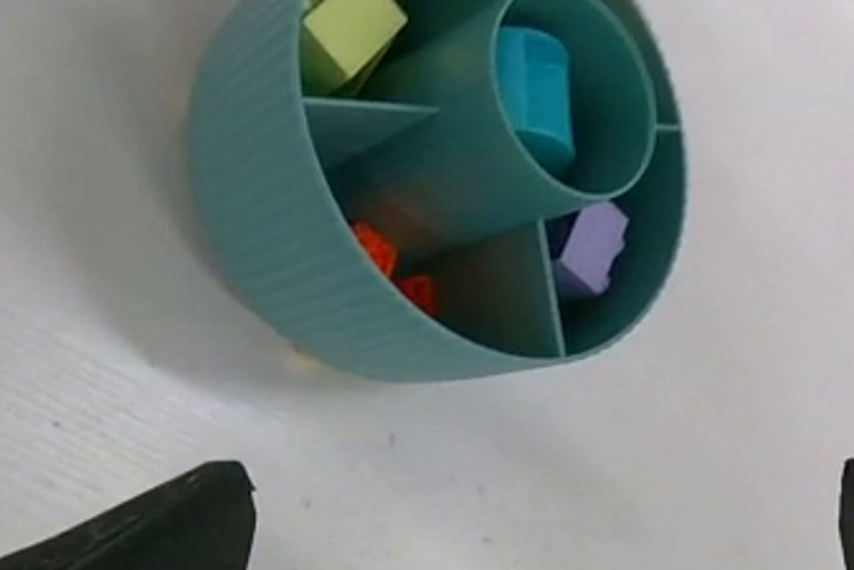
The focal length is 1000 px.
The lateral offset of the dish located at (254, 133) from the gripper fingertips is 8.0 cm left.
The along-axis distance from the fingertips to the dish located at (254, 133) works out to 13.5 cm.
